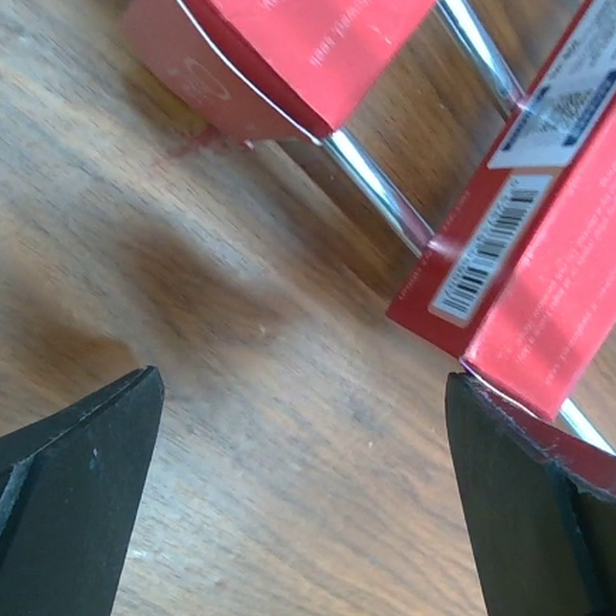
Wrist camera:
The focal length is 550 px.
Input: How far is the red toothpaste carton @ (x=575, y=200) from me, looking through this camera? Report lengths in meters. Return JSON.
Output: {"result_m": 0.135}
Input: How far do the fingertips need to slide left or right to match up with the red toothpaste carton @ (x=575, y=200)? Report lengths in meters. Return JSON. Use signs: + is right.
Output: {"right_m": 0.068}
